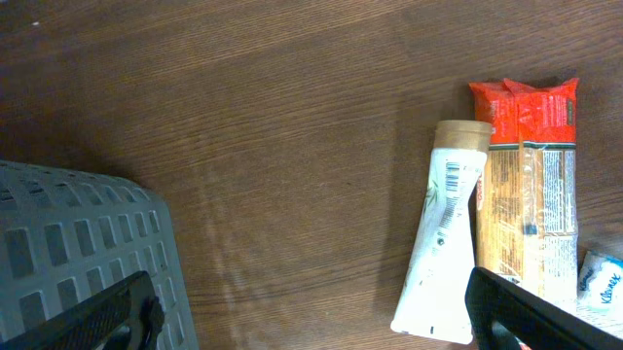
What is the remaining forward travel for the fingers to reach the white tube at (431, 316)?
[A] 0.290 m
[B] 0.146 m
B
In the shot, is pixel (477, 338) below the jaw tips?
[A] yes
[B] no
A
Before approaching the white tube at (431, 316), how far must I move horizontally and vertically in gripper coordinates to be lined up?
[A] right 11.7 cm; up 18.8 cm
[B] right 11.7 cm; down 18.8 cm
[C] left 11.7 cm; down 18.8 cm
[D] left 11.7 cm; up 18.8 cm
B
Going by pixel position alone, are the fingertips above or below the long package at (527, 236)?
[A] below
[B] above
A
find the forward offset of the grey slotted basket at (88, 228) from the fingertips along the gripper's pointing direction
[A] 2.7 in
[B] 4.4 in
B
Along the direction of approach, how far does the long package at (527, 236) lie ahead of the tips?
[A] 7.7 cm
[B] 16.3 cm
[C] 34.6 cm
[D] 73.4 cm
B
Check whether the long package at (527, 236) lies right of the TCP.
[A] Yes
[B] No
A
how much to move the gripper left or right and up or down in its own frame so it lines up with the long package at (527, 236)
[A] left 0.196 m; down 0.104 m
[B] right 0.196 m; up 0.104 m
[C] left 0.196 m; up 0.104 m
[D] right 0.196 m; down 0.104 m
D
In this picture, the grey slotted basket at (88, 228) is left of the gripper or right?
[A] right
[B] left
B
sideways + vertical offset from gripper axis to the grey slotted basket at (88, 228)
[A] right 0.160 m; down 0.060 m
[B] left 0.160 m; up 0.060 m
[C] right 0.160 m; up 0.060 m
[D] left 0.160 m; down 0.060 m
D
